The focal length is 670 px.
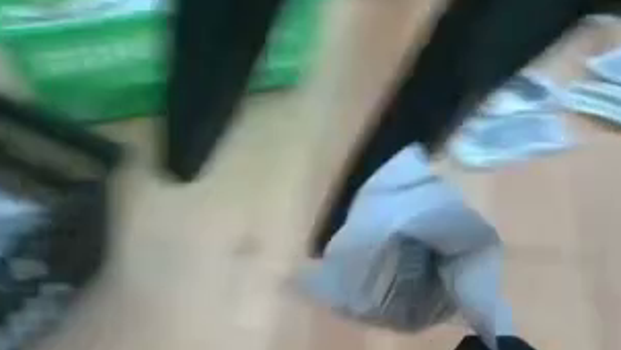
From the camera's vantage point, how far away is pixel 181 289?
27.0 cm

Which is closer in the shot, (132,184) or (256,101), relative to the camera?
(132,184)

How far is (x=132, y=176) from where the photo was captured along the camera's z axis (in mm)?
322

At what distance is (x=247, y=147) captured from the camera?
33.7 centimetres

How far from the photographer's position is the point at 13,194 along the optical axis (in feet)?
0.970

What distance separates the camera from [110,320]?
0.259 m

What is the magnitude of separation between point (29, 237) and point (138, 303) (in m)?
0.055

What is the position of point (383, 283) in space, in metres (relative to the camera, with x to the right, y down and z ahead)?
(0.011, 0.017, 0.103)

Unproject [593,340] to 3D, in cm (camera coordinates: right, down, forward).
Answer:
(11.0, 6.4, 24.2)

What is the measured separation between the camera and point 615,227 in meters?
0.289

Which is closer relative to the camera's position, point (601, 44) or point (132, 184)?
point (132, 184)

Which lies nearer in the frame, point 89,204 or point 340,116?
point 89,204

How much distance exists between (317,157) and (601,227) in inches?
5.46

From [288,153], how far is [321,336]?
0.110 meters

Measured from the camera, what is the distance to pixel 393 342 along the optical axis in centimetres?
24.6

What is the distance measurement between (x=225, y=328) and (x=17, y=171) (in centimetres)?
10.4

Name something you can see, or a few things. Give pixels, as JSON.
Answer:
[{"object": "crumpled grey-white paper packet", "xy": [399, 260]}]

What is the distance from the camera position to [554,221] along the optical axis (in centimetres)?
29.3
